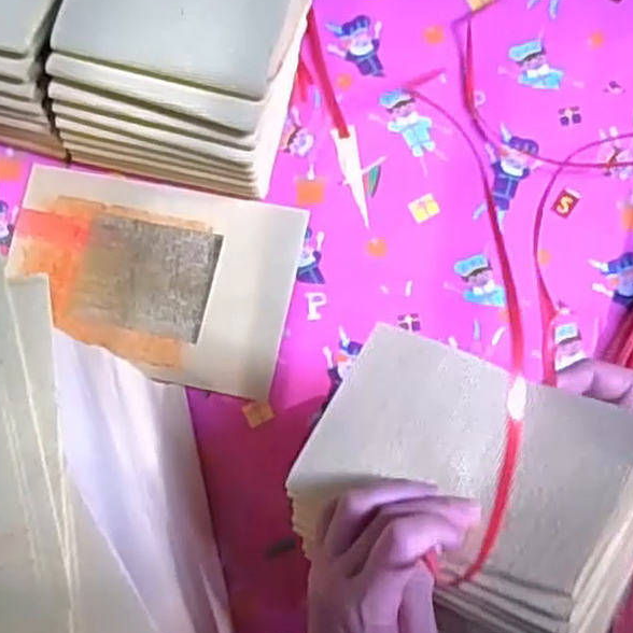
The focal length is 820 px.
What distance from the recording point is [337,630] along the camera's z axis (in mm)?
375

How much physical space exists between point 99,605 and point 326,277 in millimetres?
359

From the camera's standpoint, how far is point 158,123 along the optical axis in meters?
0.60

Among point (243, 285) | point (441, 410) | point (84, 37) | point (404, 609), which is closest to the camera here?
point (404, 609)

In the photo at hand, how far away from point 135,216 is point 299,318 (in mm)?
156

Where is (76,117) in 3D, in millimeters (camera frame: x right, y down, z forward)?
(-175, -144, 612)

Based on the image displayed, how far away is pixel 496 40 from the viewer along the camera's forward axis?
2.201 ft

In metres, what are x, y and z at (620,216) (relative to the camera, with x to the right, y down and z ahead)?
(0.232, -0.075, 0.634)

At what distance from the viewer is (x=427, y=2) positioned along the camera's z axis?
683mm

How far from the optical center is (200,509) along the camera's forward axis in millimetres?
577

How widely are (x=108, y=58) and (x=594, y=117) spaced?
0.37 meters

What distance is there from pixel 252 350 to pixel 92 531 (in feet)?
0.98

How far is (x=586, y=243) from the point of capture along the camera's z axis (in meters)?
0.63

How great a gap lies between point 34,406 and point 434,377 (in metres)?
0.22

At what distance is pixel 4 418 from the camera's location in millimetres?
346

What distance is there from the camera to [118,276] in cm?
64.4

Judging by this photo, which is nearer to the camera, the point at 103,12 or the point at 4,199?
the point at 103,12

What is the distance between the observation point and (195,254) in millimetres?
646

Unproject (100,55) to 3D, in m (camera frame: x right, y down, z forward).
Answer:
(-0.147, -0.176, 0.574)

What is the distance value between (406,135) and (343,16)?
111 millimetres

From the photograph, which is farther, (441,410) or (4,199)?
(4,199)

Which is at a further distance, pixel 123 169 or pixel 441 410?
pixel 123 169

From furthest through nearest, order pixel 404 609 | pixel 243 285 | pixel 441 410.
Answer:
pixel 243 285, pixel 441 410, pixel 404 609
